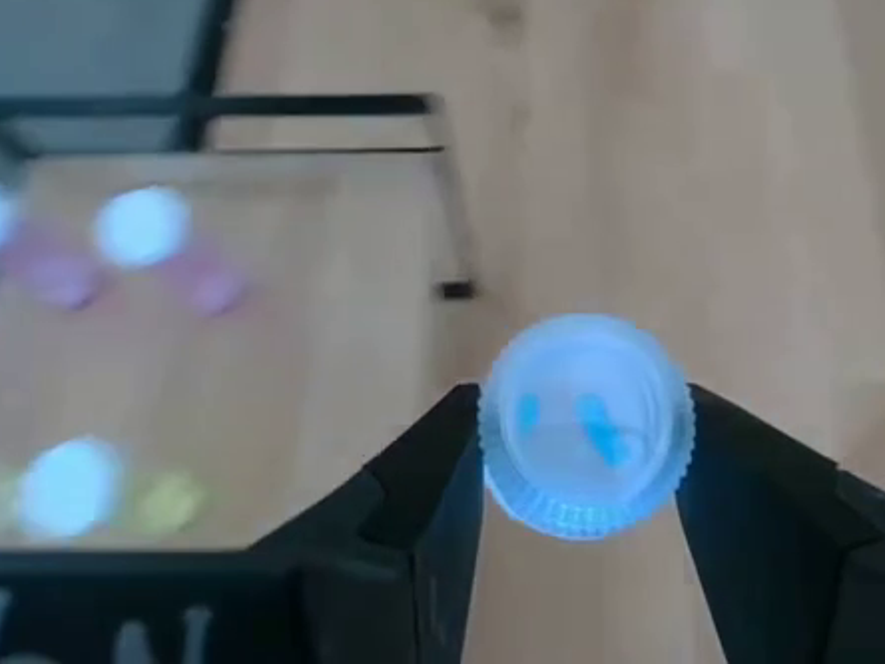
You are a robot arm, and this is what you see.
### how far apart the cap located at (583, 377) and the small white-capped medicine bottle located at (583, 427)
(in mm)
Roughly 7 millimetres in a straight line.

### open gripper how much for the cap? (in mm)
The cap: about 30 millimetres.

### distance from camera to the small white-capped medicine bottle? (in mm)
Estimated at 89 millimetres.

